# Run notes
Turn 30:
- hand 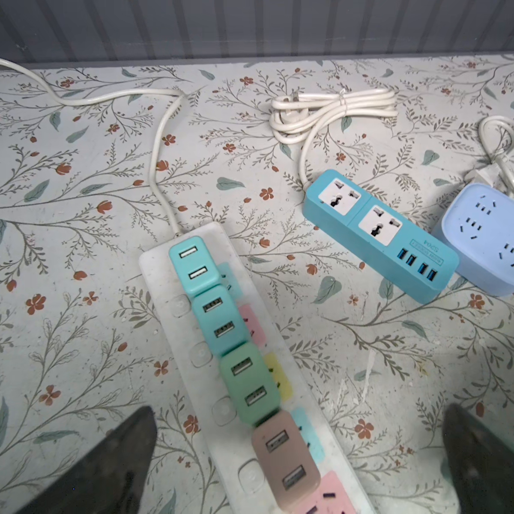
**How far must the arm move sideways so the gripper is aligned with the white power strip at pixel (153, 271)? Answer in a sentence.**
The lateral move that lines the hand up with the white power strip at pixel (153, 271) is 0.121 m to the left.

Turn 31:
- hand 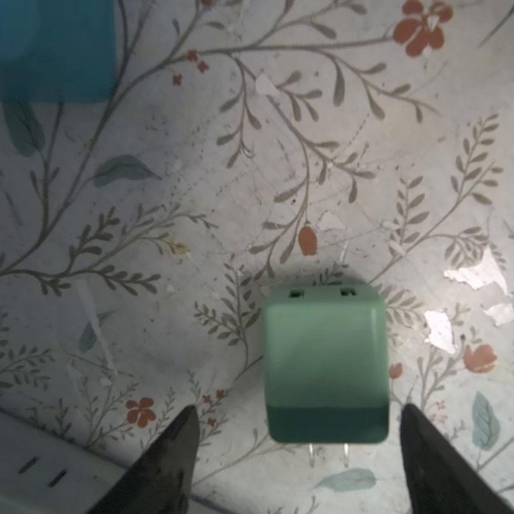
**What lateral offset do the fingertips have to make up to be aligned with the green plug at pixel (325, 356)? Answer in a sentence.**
The left/right displacement of the green plug at pixel (325, 356) relative to the tool tip is 0.010 m to the right.

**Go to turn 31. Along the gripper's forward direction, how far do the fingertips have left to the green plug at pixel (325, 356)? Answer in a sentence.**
Looking down the gripper's axis, the fingertips are behind the green plug at pixel (325, 356) by 0.009 m.

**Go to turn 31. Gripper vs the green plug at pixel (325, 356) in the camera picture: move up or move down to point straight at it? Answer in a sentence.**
To point right at the green plug at pixel (325, 356), the image-frame shift for the gripper is up.

